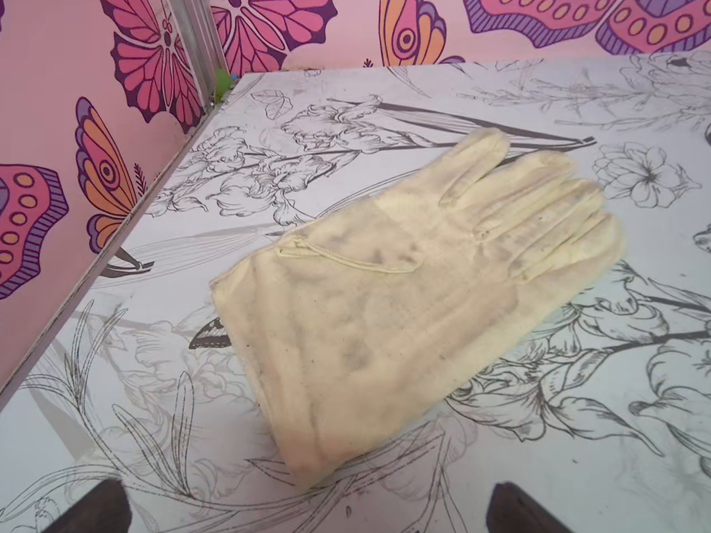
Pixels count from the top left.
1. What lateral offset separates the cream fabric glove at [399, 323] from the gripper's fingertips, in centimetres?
4.9 cm to the right to line up with the cream fabric glove at [399, 323].
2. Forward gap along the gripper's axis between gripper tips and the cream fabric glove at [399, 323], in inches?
Close to 4.3 in.
